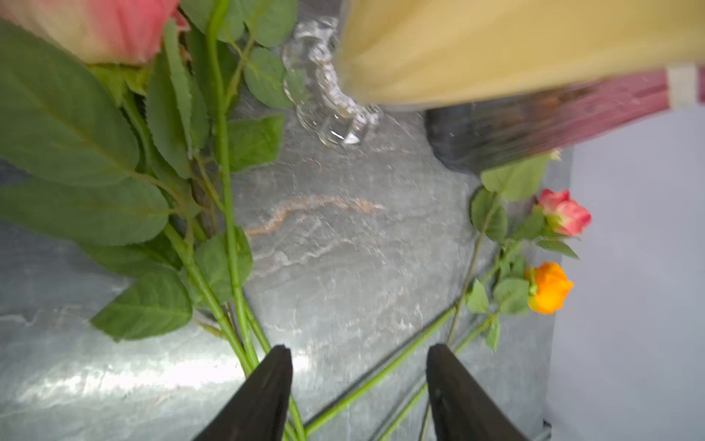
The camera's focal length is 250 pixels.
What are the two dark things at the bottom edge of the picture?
They are the two black fingers of my gripper.
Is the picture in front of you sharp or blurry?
It is somewhat soft and blurry, with bright reflections on the grey surface.
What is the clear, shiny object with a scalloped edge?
It looks like the base of a clear glass item, though most of it is hidden.
Straight-line distance, the spot at column 307, row 14 to the orange rose located at column 549, row 287?
44.7 cm.
